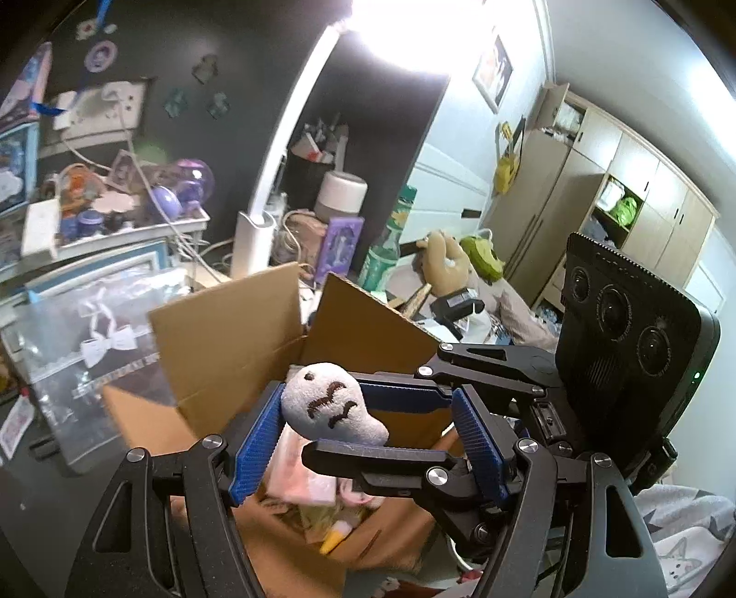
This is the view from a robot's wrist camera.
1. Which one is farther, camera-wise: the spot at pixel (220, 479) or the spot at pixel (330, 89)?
spot at pixel (330, 89)
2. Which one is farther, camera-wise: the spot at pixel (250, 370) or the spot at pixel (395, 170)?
spot at pixel (395, 170)
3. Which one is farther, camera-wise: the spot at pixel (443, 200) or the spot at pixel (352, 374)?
spot at pixel (443, 200)
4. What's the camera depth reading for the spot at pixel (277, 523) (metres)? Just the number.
0.191
